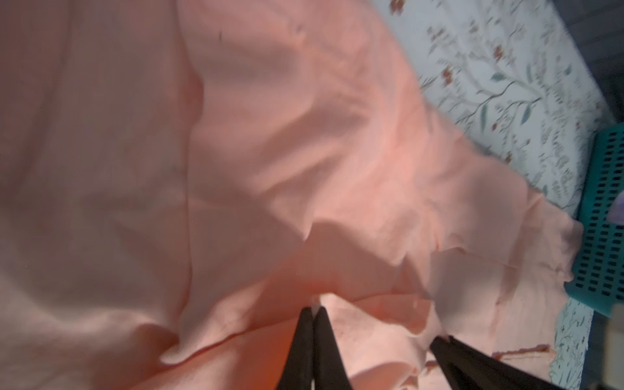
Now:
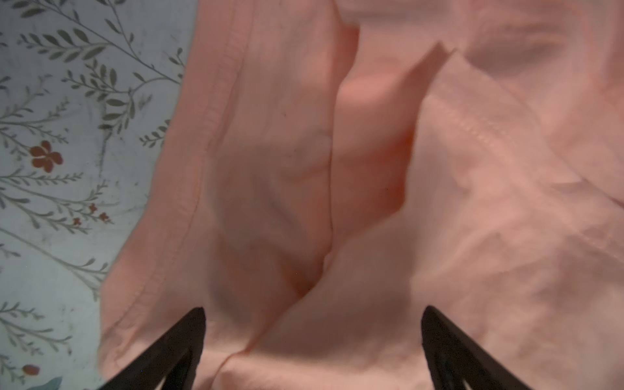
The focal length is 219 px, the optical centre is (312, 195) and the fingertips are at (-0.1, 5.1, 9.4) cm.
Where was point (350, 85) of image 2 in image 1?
[203, 129]
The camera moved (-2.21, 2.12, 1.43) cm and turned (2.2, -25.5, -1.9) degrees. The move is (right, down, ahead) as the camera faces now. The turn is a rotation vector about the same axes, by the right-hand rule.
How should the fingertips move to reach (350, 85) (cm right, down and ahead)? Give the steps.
Match in image 1: (203, 129)
Lens distortion: small
Corrected for the turn = (203, 129) rotated by (-2.2, 25.5, 1.9) degrees = (311, 143)
Parallax in y = 143 - 85 = 58 px
Pixels from centre = 143 - 195 = -52 px
Depth = (focal length * move down - pixels from centre * move ahead) / parallax = (219 * 2.12 - (-52) * 1.43) / 58 = (464.28 - (-74.36)) / 58 = 538.64 / 58 = 9.3 cm
Right of the camera ~ 1.6 cm
Down from the camera ~ -4.3 cm
Offset = (right, down, depth) - fingertips = (1.6, -4.3, 9.3) - (-0.1, 5.1, 9.4) = (1.7, -9.4, -0.1) cm
Between the fingers? no
